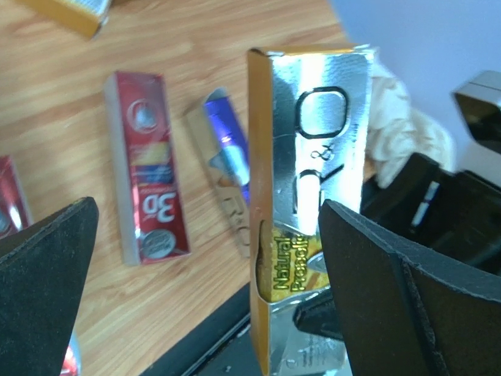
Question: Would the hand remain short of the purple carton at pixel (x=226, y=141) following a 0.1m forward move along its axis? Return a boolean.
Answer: True

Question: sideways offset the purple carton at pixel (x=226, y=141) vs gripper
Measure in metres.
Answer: Just about 0.018m right.

